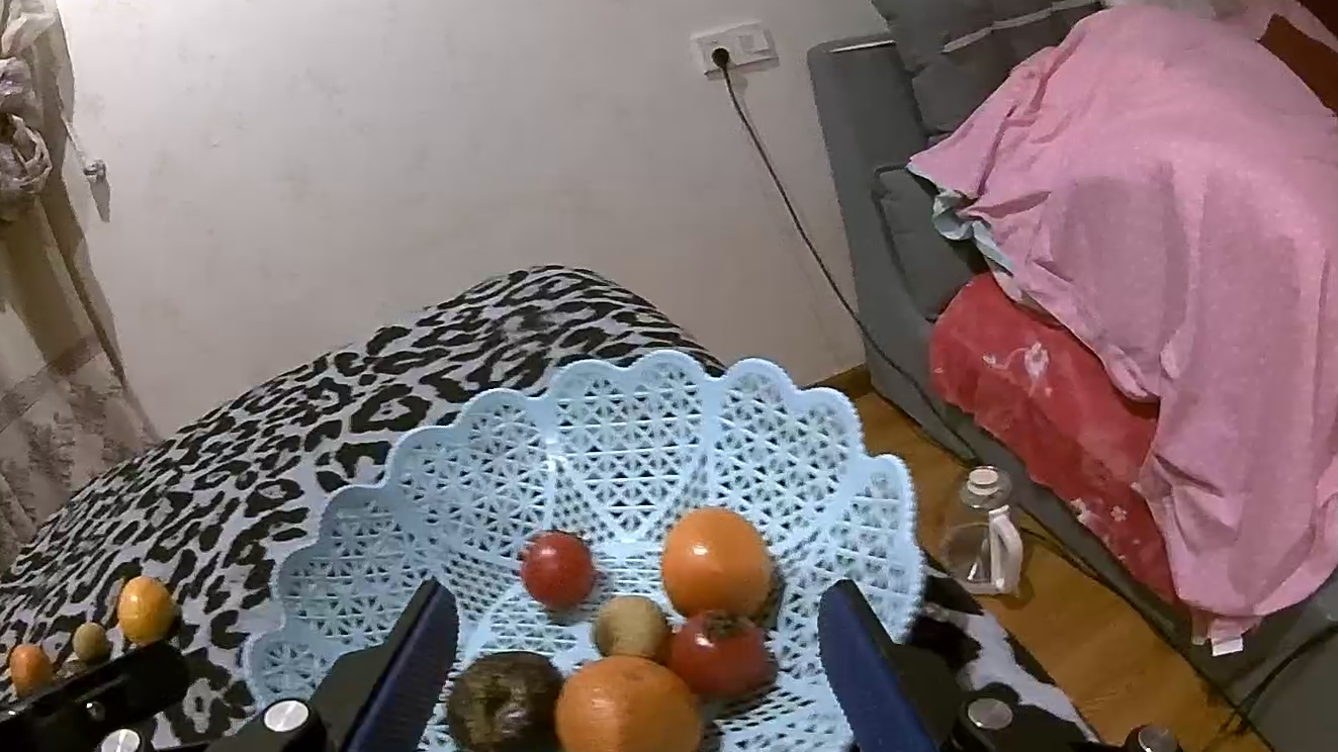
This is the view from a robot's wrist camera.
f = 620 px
How much is the distance from the dark wrinkled fruit seen at 501,702 to the light blue lattice basket seen at 602,456? about 12.3 centimetres
1 centimetre wide hole, the tomato seen at 557,565 pass or not
Yes or no? no
Which is farther from the spot the photo was taken from, the dark wrinkled fruit seen at 501,702 or the tomato seen at 557,565? the tomato
Depth estimate for the light blue lattice basket, please. about 27.0 centimetres
